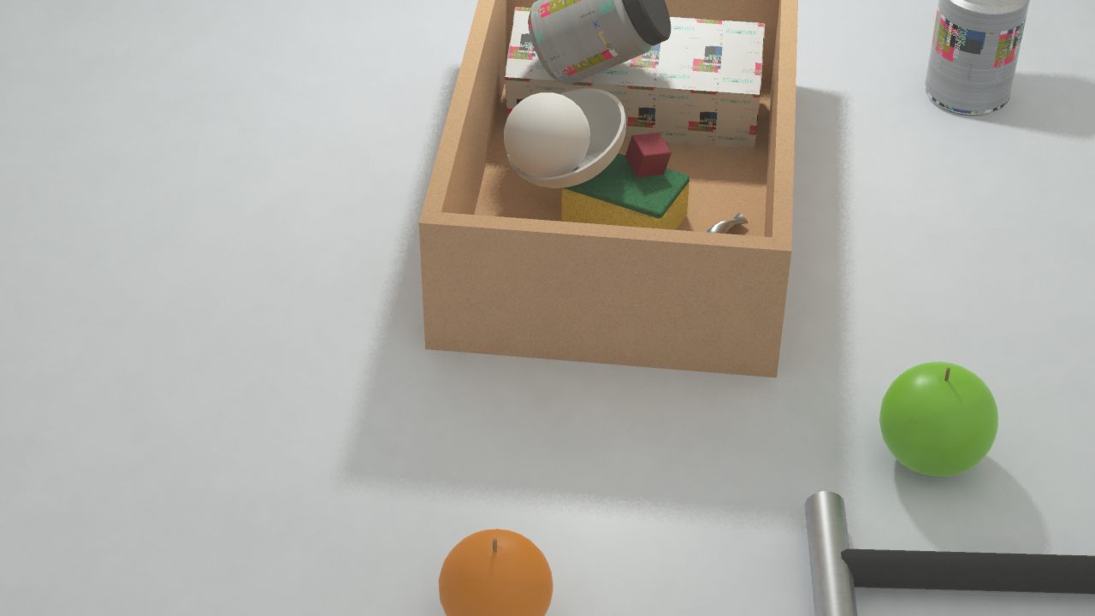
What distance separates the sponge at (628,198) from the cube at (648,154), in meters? 0.04
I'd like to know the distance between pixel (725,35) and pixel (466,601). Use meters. 0.60
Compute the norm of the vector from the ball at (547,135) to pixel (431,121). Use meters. 0.22
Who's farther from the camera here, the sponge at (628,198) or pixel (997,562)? sponge at (628,198)
